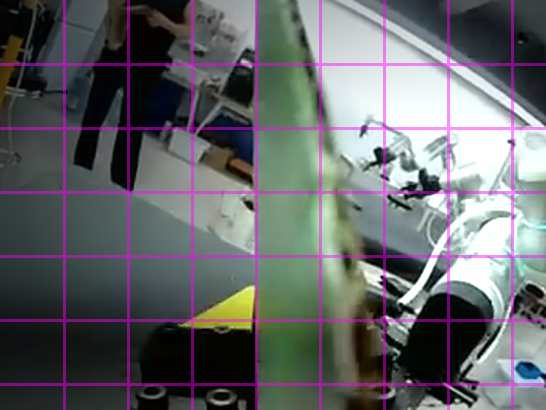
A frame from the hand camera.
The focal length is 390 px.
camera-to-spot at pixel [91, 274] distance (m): 0.45
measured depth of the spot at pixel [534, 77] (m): 4.31
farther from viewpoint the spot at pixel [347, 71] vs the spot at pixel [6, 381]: spot at pixel [347, 71]
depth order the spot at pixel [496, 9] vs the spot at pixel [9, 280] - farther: spot at pixel [496, 9]
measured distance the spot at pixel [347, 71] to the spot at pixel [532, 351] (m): 4.08
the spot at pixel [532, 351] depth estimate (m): 3.32
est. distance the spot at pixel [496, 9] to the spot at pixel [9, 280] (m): 4.95
